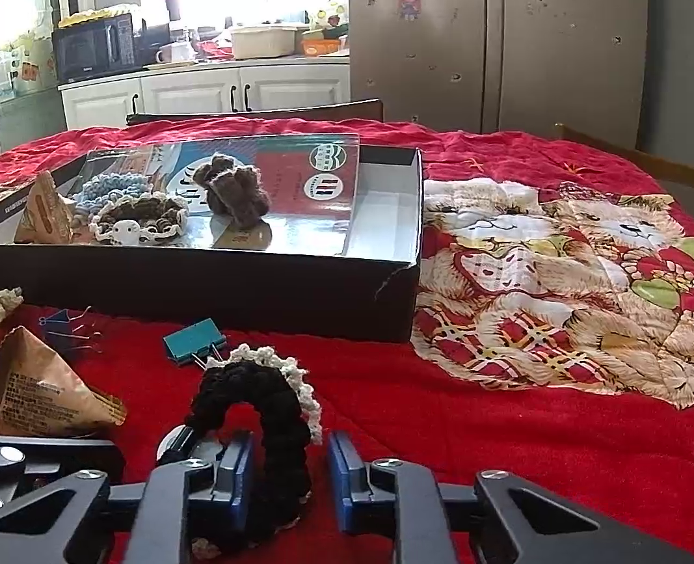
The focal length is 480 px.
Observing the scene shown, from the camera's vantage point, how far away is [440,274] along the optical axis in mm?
284

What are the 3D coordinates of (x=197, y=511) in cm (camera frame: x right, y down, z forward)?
(-2.9, 4.5, 8.4)

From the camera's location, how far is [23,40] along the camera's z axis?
1666mm

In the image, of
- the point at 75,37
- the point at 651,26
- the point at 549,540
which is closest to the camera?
the point at 549,540

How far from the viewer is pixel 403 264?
203mm

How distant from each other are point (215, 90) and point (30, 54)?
39.33 inches

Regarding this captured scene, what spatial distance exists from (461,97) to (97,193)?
1197 millimetres

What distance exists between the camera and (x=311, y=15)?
1.826 m

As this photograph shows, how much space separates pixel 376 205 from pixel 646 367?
0.742ft

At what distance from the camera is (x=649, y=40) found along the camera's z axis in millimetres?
1161

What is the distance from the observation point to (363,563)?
126 millimetres

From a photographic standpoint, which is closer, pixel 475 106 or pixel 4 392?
pixel 4 392

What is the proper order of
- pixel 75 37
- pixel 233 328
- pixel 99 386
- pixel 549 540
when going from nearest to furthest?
pixel 549 540 < pixel 99 386 < pixel 233 328 < pixel 75 37

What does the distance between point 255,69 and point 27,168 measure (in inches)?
52.66

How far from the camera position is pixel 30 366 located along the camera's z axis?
0.146 metres

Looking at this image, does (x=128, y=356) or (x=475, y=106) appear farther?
(x=475, y=106)

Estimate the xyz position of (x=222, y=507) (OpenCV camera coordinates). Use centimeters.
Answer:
(-2.4, 4.4, 8.5)

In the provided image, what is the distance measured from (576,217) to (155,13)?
218.0 cm

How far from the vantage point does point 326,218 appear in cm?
33.7

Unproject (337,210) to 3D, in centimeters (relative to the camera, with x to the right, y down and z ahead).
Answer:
(-0.6, -5.1, 34.5)

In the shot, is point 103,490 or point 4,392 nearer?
point 103,490

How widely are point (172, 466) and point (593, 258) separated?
0.306 m

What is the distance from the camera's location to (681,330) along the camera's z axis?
23.4 centimetres
